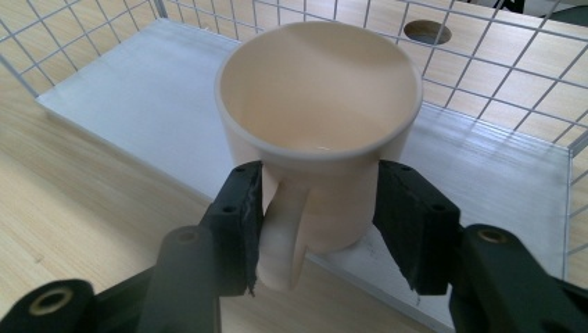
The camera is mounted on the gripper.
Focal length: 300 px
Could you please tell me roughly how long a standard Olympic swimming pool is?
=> A standard Olympic swimming pool is 50 metres long.
Report the depth value at the cream mug at <319, 131>. [mm] A rough figure will do. Just the number.
=> 207
Quick one: depth of the point at <52, 199>? [mm] A rough figure will do. Just the number.
=> 216
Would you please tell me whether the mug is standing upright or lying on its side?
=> The mug is standing upright.
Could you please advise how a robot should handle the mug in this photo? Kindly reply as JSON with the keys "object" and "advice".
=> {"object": "mug", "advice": "Grip it gently but firmly, and set it down softly so that it doesn't chip or break."}
How much distance separates the camera from the point at <466, 97>? [mm] A rough figure will do. Just the number.
=> 261
The cream mug at <319, 131> from the point at <523, 210>, distance? [mm] A rough figure will do. Just the number.
=> 135
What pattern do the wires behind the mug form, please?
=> A crisscross grid
